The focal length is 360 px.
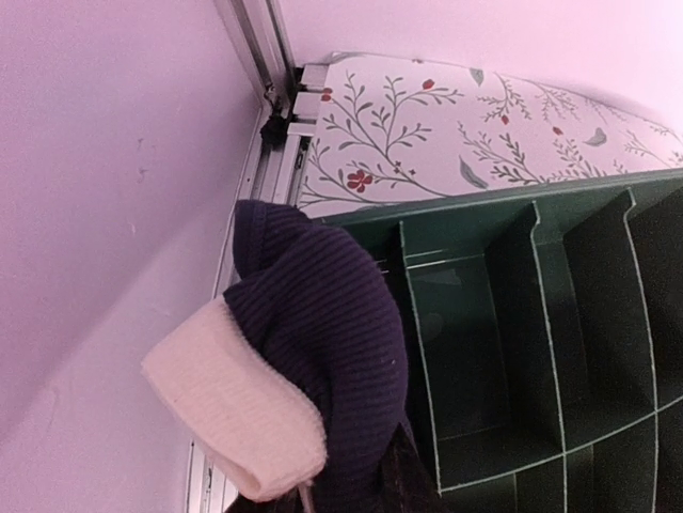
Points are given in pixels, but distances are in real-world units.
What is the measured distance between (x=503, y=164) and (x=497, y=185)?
0.057ft

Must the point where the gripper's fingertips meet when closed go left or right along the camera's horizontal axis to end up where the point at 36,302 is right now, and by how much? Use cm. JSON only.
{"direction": "left", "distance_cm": 11.4}

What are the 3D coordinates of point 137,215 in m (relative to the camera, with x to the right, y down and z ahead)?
(-0.102, -0.018, 0.164)

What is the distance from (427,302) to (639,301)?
119mm

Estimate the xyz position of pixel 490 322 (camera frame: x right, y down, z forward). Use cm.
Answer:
(8.9, 4.1, 19.7)

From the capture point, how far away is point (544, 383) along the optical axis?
0.465 ft

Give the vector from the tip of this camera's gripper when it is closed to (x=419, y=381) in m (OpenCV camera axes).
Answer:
(0.033, 0.002, 0.048)

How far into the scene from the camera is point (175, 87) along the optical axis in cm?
17.5

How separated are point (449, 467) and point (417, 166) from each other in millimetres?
178

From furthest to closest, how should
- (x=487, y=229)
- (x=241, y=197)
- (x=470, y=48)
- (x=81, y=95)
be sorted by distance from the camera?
(x=241, y=197) > (x=470, y=48) > (x=487, y=229) > (x=81, y=95)

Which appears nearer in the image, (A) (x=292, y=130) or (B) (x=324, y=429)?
(B) (x=324, y=429)

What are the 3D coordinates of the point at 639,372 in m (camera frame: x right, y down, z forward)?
(0.156, 0.063, 0.136)

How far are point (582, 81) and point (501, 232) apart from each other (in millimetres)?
178

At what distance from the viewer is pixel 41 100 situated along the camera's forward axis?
0.298ft

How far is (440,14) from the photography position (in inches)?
8.11

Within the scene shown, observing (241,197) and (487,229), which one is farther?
(241,197)

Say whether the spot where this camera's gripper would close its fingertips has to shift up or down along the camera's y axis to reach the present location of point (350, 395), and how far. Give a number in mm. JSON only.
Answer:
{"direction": "up", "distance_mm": 20}

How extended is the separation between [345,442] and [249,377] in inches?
1.09

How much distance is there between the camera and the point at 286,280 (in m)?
0.090

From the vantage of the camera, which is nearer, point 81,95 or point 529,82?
point 81,95

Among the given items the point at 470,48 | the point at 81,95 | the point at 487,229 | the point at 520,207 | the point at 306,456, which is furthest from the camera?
the point at 470,48

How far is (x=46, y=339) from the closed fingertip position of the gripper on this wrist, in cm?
11.8

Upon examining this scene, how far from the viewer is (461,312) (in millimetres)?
200

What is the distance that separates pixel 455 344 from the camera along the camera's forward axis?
0.646 ft

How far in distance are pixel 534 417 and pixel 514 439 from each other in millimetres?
16

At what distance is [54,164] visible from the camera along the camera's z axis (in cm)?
10.5

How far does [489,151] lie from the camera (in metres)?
0.228
